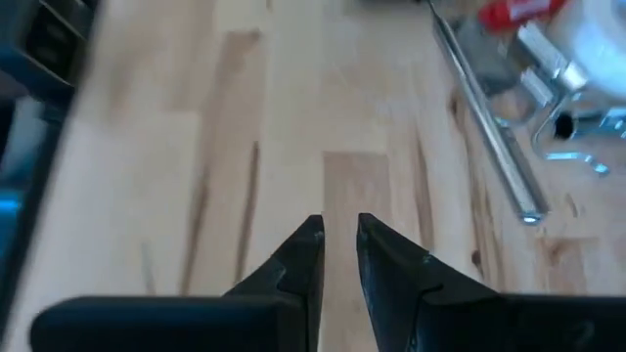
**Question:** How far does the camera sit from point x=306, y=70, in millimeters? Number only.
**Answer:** 232

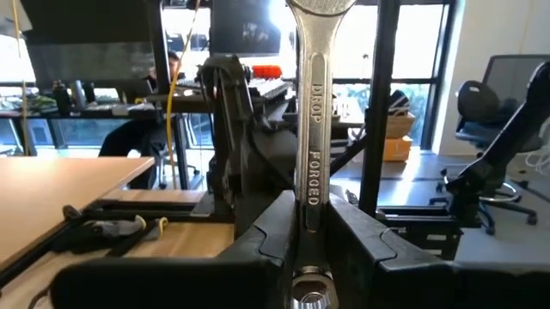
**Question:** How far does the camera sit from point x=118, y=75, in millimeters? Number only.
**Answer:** 3264

